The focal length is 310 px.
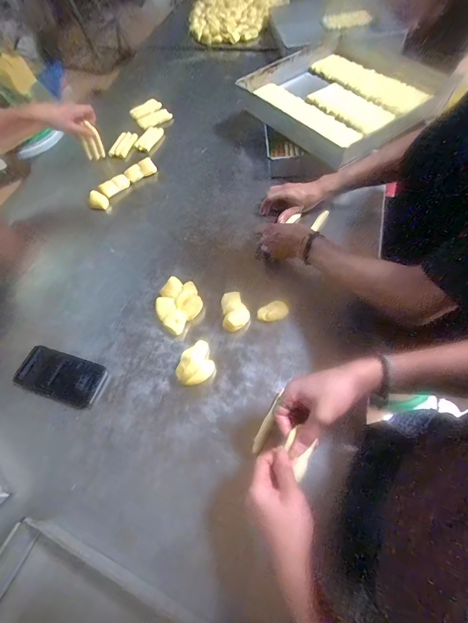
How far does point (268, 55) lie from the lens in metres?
1.192

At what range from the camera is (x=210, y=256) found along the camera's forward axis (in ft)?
2.303

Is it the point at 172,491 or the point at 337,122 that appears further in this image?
the point at 337,122

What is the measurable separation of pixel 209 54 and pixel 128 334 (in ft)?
4.674

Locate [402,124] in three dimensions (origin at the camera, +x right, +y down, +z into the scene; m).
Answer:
(0.408, -0.451, 0.752)

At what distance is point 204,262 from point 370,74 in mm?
794

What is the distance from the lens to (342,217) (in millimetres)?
725

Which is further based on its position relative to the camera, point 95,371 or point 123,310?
point 123,310

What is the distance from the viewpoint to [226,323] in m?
0.604

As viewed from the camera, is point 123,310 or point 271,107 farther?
point 271,107

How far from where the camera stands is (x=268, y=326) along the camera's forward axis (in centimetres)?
60.7

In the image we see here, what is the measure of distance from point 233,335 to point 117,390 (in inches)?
9.32

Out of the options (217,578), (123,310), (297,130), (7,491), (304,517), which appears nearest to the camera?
(304,517)

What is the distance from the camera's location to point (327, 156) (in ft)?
2.553

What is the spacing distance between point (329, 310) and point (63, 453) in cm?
51.8

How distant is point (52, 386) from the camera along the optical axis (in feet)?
1.860

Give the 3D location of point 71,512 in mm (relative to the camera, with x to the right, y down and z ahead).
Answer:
(-244, 302, 466)

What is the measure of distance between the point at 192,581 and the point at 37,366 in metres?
0.432

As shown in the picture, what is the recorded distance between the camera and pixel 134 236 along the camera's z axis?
802 mm

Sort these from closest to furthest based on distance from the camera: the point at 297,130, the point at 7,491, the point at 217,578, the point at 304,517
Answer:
the point at 304,517 → the point at 217,578 → the point at 7,491 → the point at 297,130

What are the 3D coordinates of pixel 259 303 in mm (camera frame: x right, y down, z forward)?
(52, -17, 640)

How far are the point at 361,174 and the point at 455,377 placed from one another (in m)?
0.509

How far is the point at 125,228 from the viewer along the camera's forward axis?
2.726 feet
